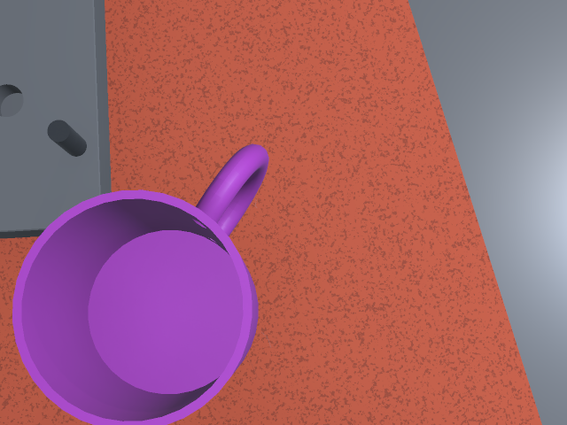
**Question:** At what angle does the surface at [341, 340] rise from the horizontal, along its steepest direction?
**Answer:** About 0°.

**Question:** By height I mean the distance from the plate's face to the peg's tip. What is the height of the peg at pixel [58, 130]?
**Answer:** About 1.3in.

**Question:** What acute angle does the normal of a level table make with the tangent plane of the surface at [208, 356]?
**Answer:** About 90°.

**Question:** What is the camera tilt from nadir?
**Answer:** About 7°.

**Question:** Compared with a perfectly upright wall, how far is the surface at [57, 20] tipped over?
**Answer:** About 90°.

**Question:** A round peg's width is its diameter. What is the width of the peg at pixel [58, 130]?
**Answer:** About 0.4in.

